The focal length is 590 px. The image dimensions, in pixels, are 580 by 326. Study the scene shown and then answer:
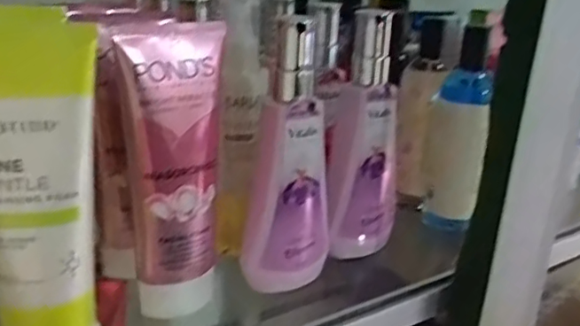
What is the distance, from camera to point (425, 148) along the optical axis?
43.6 centimetres

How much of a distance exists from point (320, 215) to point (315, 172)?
3.0 centimetres

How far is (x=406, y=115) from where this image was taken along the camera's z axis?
0.44 m

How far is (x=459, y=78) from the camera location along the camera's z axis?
419 millimetres

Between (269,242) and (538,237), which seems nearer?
(269,242)

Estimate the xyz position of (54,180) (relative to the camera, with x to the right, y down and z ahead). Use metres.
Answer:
(-0.097, 0.007, 0.243)

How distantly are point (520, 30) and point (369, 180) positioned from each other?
0.13 meters

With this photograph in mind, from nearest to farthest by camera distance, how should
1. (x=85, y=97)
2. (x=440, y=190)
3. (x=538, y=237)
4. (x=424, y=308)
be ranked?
(x=85, y=97), (x=424, y=308), (x=440, y=190), (x=538, y=237)

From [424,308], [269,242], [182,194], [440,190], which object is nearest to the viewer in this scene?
[182,194]

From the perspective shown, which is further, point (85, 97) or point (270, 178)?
point (270, 178)

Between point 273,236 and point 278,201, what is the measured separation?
2.2 centimetres

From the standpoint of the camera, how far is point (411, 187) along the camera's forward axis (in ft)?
1.56

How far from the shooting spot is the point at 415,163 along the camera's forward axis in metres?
0.46

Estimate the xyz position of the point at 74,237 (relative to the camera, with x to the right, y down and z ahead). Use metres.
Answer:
(-0.094, 0.033, 0.256)

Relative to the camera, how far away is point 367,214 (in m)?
0.39

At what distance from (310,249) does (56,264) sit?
15.1cm

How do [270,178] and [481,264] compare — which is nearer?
[270,178]

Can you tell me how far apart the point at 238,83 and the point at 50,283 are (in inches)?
6.58

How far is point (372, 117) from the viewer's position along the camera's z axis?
0.36m

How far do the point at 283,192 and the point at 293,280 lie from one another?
0.187 feet

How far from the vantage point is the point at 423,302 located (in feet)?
1.21

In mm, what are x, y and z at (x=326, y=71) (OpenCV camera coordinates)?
(25, -62, 399)

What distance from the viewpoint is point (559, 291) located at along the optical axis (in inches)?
19.96
